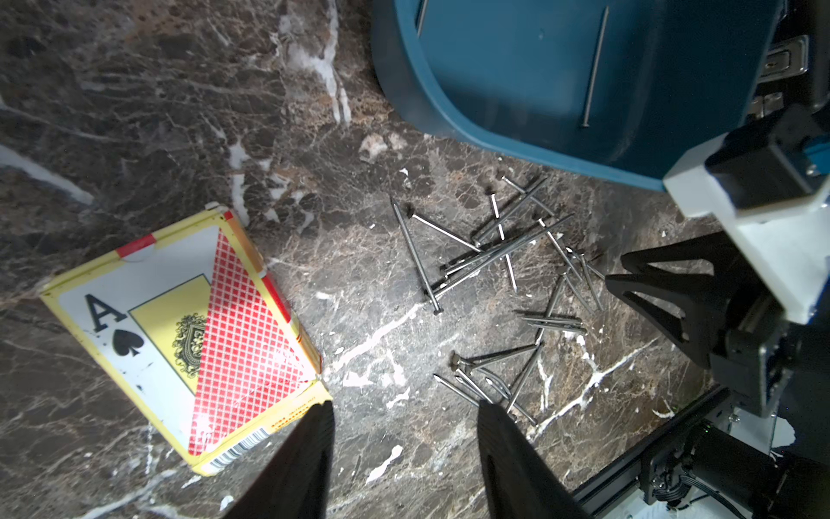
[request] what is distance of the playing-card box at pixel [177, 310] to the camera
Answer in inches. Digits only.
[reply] 4.8
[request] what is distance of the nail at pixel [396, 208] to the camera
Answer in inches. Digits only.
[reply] 6.7
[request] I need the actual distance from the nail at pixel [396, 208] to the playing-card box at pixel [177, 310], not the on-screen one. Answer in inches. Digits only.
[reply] 4.4
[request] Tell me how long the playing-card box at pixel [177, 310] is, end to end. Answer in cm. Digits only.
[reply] 10.1
